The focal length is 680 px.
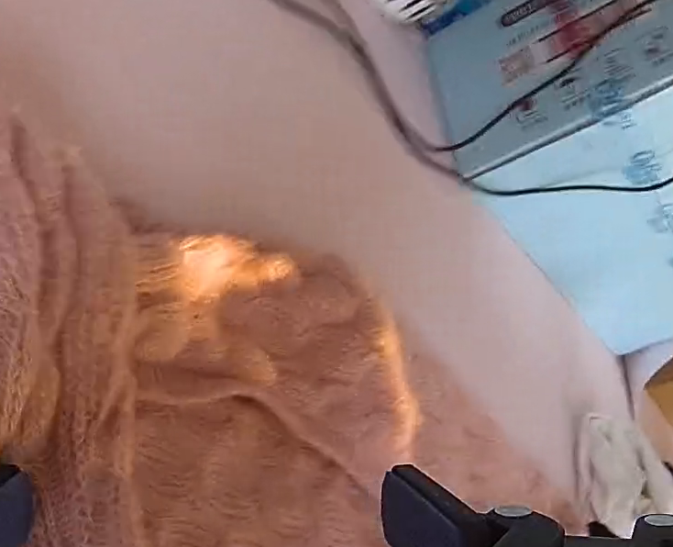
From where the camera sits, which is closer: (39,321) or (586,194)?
(39,321)

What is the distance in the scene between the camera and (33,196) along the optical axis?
139mm

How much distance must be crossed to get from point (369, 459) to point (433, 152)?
0.300 metres

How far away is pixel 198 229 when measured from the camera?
25.1 cm

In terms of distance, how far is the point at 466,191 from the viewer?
0.544 m

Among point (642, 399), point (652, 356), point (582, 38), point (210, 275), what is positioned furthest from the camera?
point (642, 399)

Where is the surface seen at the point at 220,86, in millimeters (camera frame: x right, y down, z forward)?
(-51, -86, 304)

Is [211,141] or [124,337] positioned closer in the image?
[124,337]

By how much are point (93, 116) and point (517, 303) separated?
0.406 m

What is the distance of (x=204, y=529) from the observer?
0.191m

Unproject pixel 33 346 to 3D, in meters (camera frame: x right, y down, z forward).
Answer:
(-0.063, 0.015, 0.133)

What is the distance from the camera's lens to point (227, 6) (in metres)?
0.342

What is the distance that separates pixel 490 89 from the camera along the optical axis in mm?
547

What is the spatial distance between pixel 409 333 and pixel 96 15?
22.2cm

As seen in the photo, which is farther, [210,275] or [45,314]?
[210,275]

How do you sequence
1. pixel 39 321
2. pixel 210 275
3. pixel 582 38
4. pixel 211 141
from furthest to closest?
1. pixel 582 38
2. pixel 211 141
3. pixel 210 275
4. pixel 39 321

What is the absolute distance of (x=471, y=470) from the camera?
0.351 m

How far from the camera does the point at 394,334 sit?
27.6cm

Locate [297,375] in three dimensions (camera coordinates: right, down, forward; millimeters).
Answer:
(-14, 37, 245)

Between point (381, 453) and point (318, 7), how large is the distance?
1.012 feet

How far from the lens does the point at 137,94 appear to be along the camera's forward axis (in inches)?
9.94

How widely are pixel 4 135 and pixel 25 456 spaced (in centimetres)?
7.2

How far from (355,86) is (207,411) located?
0.286 meters
